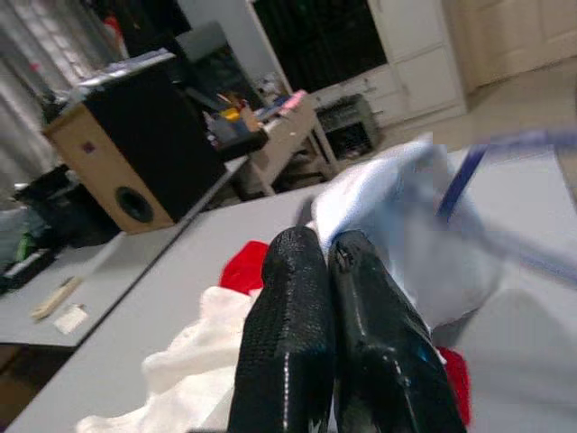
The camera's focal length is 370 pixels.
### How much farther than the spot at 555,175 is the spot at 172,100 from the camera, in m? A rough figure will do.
0.48 m

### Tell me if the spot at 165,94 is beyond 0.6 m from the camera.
yes

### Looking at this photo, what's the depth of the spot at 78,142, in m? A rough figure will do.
0.83 m

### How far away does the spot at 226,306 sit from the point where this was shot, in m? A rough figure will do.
0.45 m

